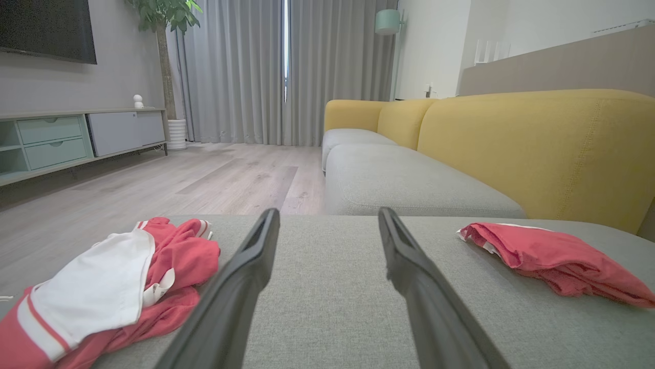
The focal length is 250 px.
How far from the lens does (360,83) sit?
352.7 cm

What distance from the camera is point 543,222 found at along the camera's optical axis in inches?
20.85

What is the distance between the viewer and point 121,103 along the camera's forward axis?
242.1 centimetres

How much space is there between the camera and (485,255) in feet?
1.185

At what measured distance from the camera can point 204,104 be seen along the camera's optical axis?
3.522 m

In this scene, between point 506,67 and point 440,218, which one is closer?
point 440,218

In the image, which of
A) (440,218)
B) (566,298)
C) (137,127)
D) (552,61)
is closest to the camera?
(566,298)

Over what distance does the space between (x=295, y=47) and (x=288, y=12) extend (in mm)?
421

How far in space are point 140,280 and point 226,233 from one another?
175mm

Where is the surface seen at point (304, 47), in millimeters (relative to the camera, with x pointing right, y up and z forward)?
(-311, 2005, 3356)

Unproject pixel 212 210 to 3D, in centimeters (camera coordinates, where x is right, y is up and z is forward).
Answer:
(-65.1, -8.3, 141.1)

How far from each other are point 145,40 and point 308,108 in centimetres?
204.2

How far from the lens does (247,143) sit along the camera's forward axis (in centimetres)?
372.0

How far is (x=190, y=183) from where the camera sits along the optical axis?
183.4 centimetres

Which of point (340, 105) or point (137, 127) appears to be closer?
point (137, 127)

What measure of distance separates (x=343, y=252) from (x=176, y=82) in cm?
402.5

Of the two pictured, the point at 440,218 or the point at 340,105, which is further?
the point at 340,105

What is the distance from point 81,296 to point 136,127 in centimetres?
256.7

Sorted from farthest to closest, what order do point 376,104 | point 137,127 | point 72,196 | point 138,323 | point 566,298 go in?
point 376,104, point 137,127, point 72,196, point 566,298, point 138,323

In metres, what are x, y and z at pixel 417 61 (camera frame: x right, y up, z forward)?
(0.926, 1.377, 2.547)

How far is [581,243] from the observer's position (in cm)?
31.5

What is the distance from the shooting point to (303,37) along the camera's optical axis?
3.316 meters

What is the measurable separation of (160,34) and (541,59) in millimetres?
3380
